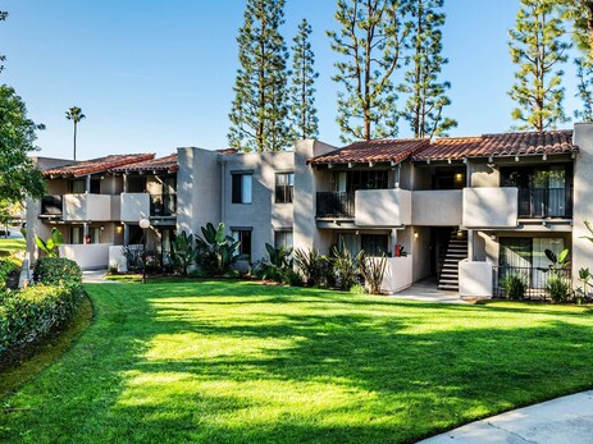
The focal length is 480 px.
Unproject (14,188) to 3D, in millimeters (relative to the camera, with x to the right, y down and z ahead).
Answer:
(-12986, -1553, 23388)

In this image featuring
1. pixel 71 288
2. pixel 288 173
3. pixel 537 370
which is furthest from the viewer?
pixel 288 173

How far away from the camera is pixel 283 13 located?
39.7 m

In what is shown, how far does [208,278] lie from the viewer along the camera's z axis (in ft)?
80.7

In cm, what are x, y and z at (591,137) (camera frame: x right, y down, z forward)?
(1124, -323, 1724)

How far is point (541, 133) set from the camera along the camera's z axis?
20717mm

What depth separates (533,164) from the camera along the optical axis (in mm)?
18881

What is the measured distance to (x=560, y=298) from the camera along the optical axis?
16.9 meters

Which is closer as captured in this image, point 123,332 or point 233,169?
point 123,332

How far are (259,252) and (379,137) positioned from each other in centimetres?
1409

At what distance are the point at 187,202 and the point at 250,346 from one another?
18.6 meters

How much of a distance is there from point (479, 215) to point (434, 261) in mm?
6047

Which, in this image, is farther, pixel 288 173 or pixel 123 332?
pixel 288 173

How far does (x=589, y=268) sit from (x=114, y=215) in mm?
25952

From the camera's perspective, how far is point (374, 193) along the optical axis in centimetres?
2063

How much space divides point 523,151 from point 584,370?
12.3m

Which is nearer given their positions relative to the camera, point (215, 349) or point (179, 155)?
point (215, 349)

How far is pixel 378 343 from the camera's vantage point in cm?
872

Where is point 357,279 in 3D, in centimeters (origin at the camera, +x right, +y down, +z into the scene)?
(264, 245, 2012)

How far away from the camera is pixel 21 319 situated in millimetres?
7906

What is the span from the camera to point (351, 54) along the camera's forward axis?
3204 centimetres

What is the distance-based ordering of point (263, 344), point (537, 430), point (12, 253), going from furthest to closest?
point (12, 253)
point (263, 344)
point (537, 430)

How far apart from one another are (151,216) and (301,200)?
977 centimetres
